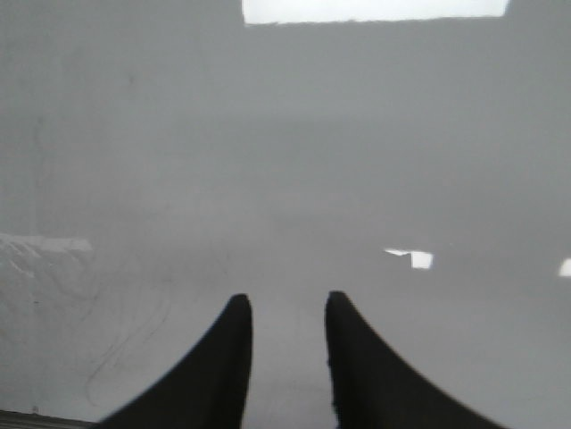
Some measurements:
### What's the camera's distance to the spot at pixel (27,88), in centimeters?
27.7 cm

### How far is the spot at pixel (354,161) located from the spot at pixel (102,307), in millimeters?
181 mm

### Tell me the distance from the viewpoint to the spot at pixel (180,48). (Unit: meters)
0.269 m

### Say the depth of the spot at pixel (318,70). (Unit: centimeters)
26.2 cm

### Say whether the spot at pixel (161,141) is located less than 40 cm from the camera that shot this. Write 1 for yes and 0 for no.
1

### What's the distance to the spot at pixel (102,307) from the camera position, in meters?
0.275 m

